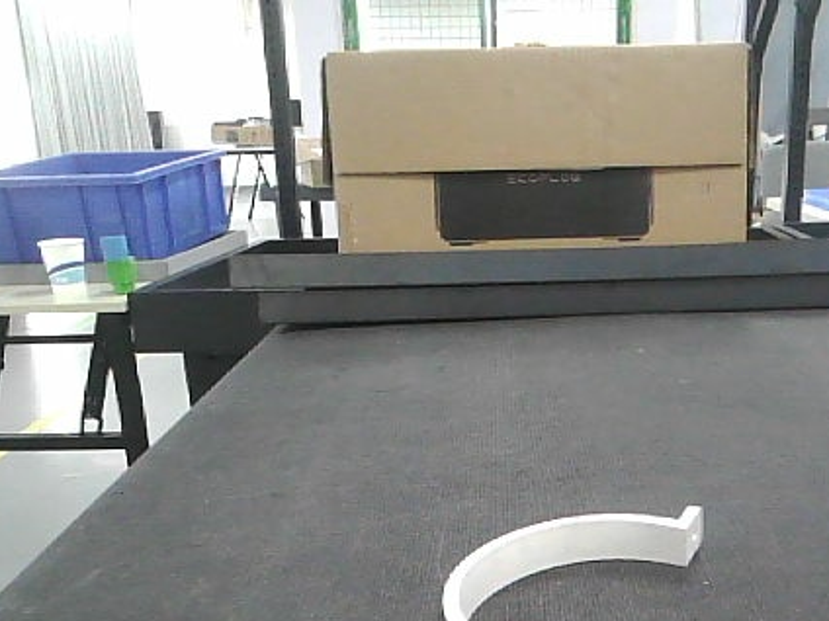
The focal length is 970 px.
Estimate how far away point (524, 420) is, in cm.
75.1
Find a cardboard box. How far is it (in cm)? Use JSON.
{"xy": [464, 147], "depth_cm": 107.5}
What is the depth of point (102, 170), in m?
2.027
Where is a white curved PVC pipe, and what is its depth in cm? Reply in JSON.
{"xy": [581, 538], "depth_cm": 51.3}
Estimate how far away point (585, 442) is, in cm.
70.0
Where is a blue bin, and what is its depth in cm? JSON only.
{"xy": [157, 196], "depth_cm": 170.4}
